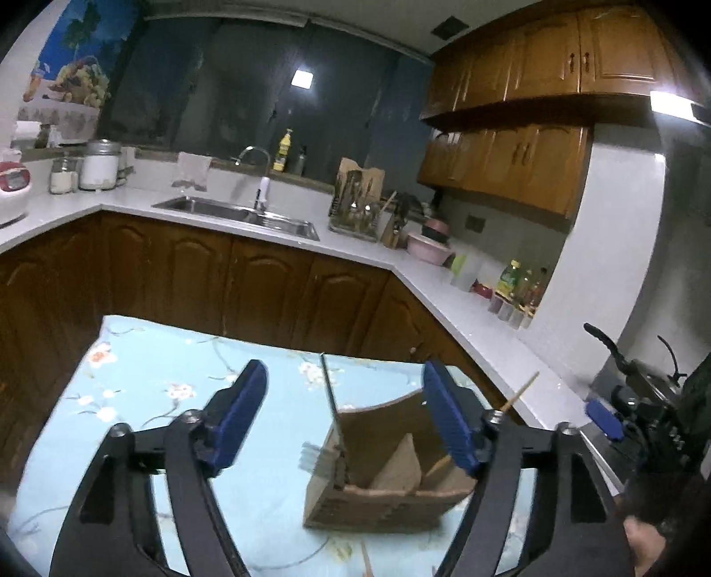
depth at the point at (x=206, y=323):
119.4 cm
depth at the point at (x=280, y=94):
141.5 cm
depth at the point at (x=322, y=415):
38.9 cm
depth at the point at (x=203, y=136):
140.7 cm
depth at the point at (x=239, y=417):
8.4 cm
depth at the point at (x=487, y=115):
99.1 cm
